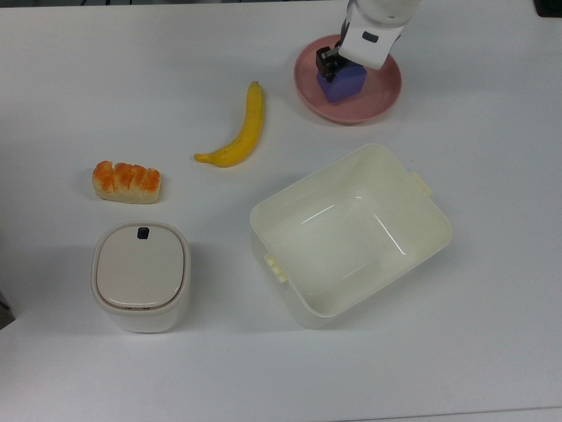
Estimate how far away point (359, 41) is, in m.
0.739
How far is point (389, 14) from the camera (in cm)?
71.1
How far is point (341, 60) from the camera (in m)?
0.889
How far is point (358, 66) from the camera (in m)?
0.944
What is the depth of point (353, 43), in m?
0.739
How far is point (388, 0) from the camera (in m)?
0.684
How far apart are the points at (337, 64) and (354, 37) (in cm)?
14.9
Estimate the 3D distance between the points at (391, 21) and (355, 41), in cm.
5.2
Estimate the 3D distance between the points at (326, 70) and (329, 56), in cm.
3.3
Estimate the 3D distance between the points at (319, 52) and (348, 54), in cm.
11.5
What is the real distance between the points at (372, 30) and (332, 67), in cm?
15.8
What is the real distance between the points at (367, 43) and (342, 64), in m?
0.139
